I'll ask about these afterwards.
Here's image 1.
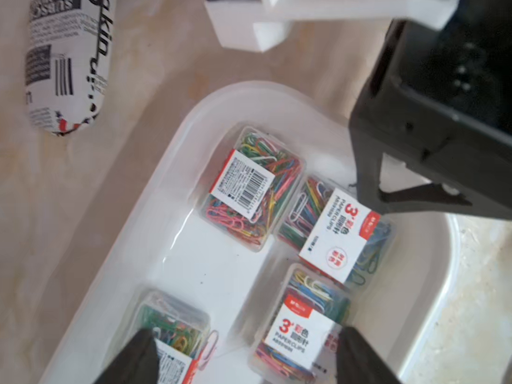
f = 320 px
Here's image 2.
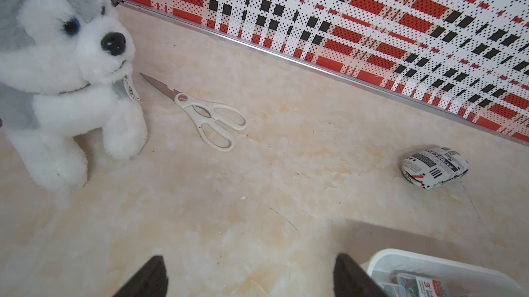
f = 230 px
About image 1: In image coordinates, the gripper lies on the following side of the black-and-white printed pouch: right.
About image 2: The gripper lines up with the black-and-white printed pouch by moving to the right.
